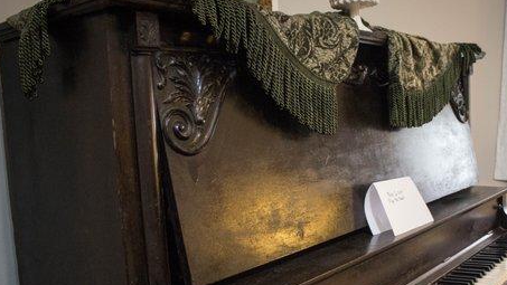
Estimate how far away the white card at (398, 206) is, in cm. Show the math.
Edges: (364, 212), (430, 212)
Real size: about 19.0 cm
Apparent size = 430 - 364 = 66 px
Focal length: about 510 px
Depth = focal length * real size / apparent size = 510 * 19.0 / 66 = 146.8 cm
